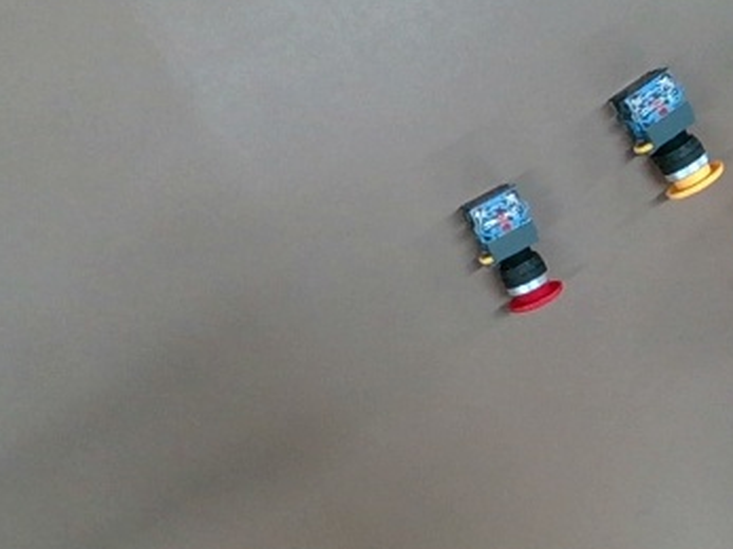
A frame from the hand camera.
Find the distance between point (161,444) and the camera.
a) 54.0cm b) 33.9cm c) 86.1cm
a

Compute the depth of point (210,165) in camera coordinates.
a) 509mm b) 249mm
a

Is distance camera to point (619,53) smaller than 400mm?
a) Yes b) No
b

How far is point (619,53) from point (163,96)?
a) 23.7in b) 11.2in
b

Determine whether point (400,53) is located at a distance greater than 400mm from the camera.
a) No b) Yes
b

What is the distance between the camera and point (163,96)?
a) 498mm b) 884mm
a

